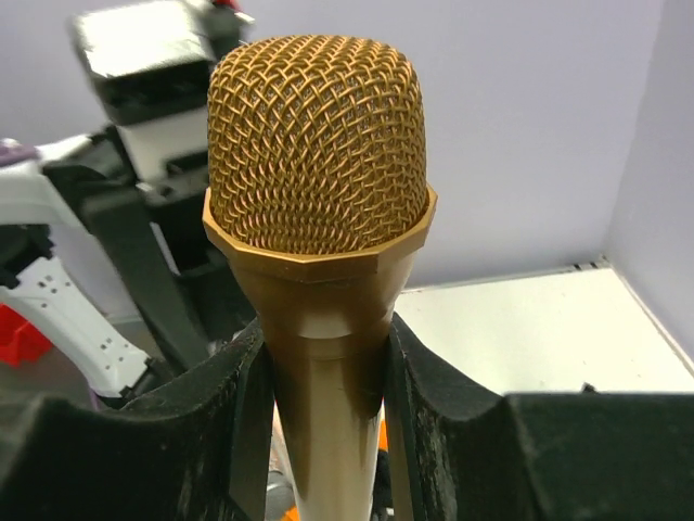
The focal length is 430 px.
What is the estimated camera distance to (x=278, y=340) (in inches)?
4.48

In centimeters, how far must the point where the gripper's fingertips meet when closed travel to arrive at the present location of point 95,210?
10.0

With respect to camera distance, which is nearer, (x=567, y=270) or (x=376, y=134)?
(x=376, y=134)

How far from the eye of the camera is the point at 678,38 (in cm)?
56.2

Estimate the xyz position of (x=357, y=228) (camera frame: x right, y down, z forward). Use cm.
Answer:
(0.2, -0.7, 9.3)

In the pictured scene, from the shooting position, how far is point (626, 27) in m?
0.58

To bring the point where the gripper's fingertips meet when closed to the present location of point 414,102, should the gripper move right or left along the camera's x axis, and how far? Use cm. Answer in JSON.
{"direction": "right", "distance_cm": 2.0}

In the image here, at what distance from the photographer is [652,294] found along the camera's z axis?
687mm

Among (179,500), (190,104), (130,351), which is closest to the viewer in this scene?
(179,500)

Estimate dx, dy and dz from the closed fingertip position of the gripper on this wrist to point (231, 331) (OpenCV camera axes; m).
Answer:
(-0.059, 0.018, 0.084)

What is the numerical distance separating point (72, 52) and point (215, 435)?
70.7cm

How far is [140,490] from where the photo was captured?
0.173 feet

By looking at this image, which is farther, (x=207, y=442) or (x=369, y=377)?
(x=369, y=377)

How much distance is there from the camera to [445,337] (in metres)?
0.72

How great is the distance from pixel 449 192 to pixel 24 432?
743 millimetres

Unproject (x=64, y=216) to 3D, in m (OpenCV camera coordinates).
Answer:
(-0.212, -0.034, 0.312)

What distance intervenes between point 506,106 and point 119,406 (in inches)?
27.30

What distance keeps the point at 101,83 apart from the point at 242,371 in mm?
117

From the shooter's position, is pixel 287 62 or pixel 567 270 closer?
pixel 287 62

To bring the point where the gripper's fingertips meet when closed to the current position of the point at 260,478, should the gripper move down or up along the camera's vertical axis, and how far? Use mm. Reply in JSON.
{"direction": "down", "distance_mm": 33}

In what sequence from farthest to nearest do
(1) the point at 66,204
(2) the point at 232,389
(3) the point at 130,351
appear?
(3) the point at 130,351 → (1) the point at 66,204 → (2) the point at 232,389

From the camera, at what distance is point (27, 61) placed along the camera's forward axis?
23.34 inches

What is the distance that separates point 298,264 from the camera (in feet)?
0.30

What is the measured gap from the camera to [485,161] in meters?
0.70

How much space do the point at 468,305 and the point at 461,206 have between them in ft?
0.58

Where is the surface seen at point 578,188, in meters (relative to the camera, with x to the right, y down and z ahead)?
(0.398, -0.130, 0.736)

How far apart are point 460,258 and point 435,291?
0.08 metres
